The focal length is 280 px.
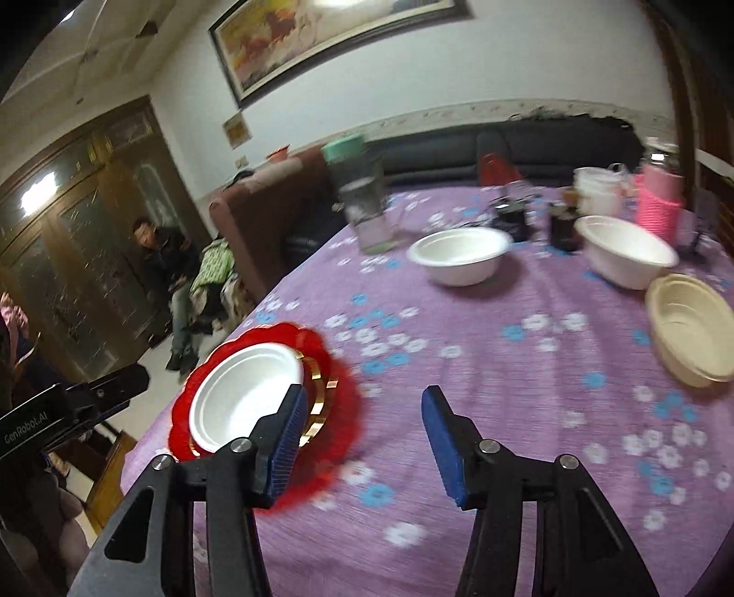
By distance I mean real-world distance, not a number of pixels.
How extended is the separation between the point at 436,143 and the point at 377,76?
631 millimetres

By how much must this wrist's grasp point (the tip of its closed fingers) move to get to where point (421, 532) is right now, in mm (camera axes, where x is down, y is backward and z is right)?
(114, -22, 40)

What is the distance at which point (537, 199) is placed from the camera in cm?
47.1

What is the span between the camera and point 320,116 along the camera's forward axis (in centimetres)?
160.9

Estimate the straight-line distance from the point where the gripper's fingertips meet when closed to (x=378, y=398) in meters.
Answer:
0.136

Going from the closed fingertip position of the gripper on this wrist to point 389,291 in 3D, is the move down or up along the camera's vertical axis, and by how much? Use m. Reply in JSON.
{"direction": "up", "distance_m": 0.070}

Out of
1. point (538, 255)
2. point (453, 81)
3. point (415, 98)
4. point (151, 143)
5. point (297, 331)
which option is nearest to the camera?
point (297, 331)

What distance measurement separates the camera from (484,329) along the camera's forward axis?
0.281 meters

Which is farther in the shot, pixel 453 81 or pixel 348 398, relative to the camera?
pixel 453 81

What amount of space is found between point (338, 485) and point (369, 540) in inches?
2.19

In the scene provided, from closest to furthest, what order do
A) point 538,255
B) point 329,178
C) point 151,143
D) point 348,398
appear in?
point 348,398 → point 538,255 → point 329,178 → point 151,143

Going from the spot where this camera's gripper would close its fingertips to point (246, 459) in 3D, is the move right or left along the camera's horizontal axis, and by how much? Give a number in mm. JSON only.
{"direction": "left", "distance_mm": 35}

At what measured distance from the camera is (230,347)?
324 mm

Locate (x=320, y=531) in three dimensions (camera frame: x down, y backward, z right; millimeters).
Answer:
(165, -168, -33)

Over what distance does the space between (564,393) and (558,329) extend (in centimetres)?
7.9

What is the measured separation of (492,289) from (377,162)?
277 millimetres

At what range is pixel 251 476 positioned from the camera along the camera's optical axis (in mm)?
66

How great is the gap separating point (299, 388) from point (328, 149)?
1.315ft

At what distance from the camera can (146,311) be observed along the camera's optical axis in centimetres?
237.3

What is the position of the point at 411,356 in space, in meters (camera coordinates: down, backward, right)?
(0.042, -0.286, 0.050)

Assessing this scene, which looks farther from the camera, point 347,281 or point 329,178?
point 329,178

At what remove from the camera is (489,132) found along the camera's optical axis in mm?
1118

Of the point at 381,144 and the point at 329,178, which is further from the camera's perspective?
the point at 329,178

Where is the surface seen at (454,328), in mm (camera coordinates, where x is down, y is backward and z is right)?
(13, -297, 101)

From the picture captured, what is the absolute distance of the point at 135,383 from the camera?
0.395ft

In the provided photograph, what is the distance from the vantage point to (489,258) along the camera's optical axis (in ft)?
0.929

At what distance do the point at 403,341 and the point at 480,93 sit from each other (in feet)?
5.346
